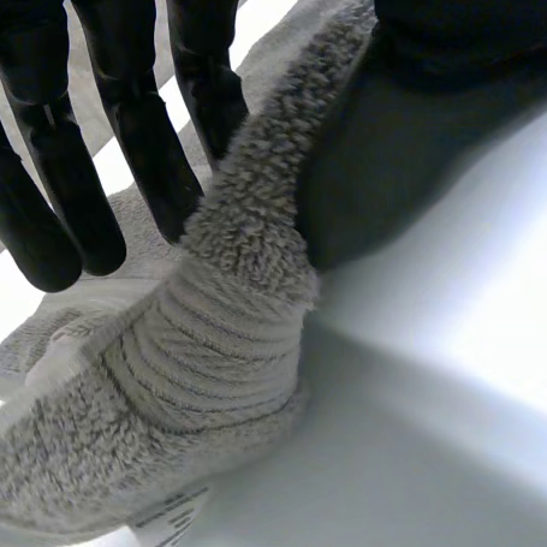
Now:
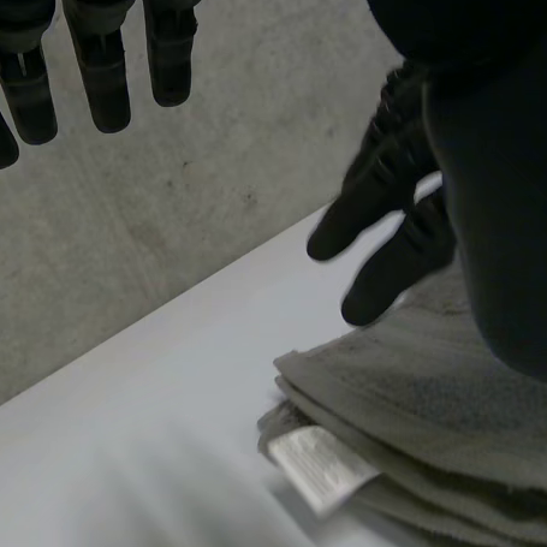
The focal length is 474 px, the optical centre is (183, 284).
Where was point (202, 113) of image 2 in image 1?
out of view
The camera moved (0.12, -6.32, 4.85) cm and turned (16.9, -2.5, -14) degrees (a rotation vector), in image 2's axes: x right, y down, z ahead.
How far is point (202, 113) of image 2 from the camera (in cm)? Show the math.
In image 1: out of view, so can't triangulate
Depth ≈ 71.1 cm
